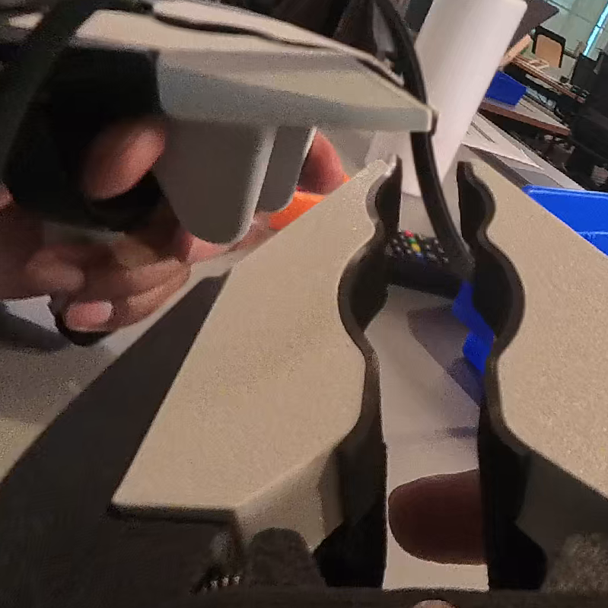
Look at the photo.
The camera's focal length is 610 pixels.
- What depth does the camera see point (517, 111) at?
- 252.2 centimetres
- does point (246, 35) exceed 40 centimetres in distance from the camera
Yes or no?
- No
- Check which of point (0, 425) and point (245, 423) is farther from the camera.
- Point (0, 425)
